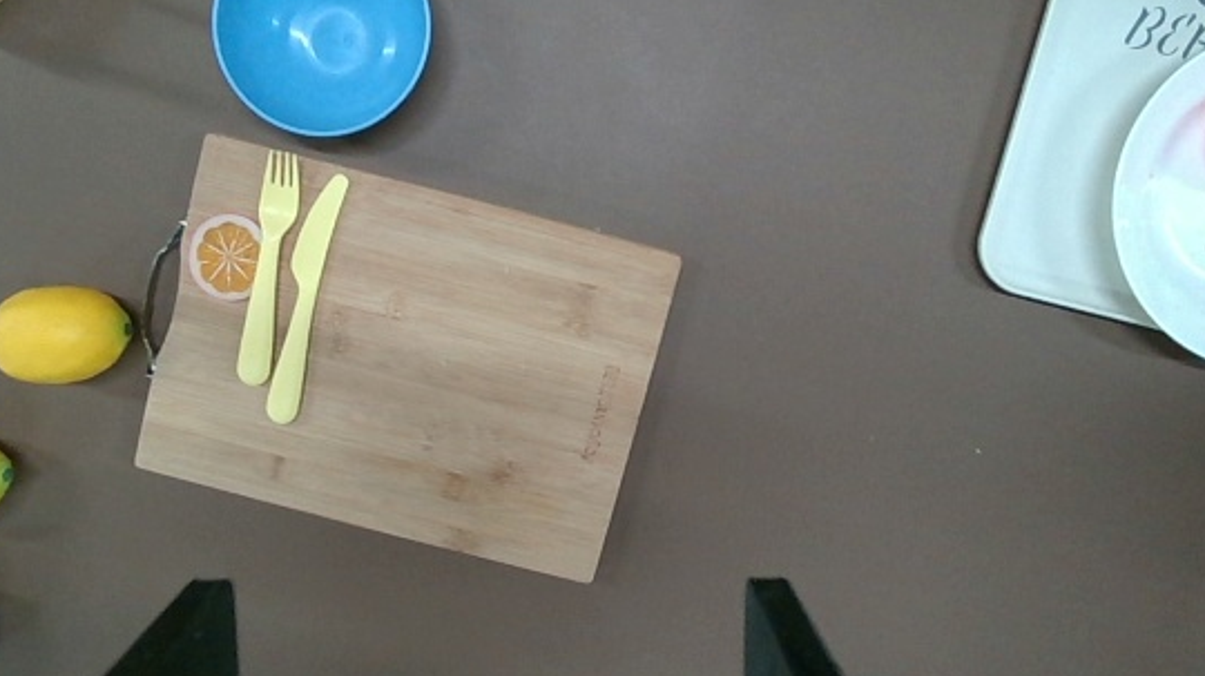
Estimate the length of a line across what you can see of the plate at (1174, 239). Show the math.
True span ≈ 18.9 cm
Edges: (1182, 65), (1182, 346)
Apparent span = 346 - 65 = 281 px
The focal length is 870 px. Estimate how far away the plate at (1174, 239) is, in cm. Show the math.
Distance from the camera = focal length · true span / apparent span = 870 · 18.9 / 281 = 58.5 cm
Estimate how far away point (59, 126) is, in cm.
58.8
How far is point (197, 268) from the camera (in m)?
0.58
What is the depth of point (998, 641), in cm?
61.2
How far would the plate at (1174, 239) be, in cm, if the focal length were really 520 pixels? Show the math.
Distance from the camera = focal length · true span / apparent span = 520 · 18.9 / 281 = 35.0 cm
